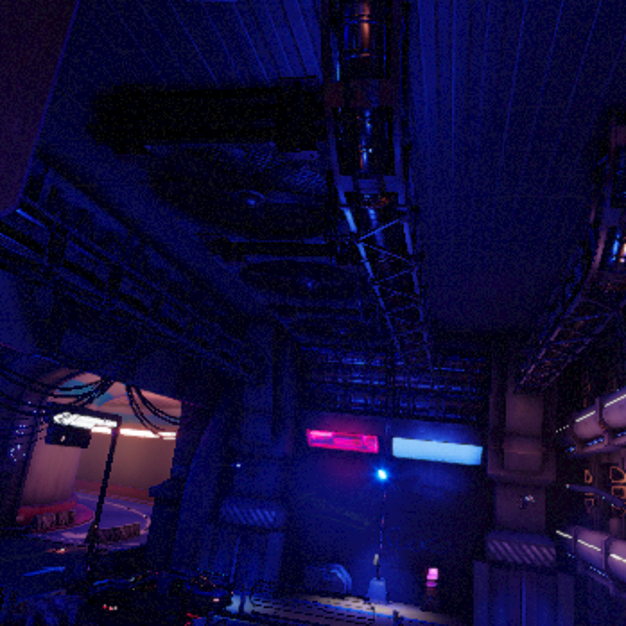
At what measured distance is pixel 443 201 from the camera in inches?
578

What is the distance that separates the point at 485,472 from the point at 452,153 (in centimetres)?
2098

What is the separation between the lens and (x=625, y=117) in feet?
34.2

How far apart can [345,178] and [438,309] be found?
52.2 feet

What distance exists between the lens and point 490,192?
13.9 m

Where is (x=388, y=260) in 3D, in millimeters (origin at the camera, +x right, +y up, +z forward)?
(1572, 1104, 11814)

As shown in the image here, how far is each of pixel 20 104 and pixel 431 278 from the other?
16.1 m

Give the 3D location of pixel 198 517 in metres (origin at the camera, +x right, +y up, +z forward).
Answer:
(-5.57, -9.89, 28.70)

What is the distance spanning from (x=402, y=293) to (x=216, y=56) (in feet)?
21.7

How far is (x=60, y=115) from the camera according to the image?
42.1 ft

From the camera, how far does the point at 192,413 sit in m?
30.5

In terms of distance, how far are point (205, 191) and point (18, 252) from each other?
4.23m

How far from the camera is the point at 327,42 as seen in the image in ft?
25.5

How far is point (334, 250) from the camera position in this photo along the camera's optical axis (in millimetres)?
16291

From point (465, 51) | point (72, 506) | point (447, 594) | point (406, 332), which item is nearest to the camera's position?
point (465, 51)

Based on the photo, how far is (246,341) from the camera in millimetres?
29056

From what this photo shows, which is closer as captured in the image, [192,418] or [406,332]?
[406,332]

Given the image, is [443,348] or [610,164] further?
[443,348]

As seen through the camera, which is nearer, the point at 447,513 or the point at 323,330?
the point at 323,330

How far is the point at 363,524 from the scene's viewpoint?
30.6 meters

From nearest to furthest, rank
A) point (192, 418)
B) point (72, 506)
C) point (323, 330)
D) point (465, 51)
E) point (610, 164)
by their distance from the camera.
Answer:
point (465, 51) < point (610, 164) < point (323, 330) < point (192, 418) < point (72, 506)

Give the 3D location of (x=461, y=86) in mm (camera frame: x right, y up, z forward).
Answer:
(2741, 4165, 10273)

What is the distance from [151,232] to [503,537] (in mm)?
20055
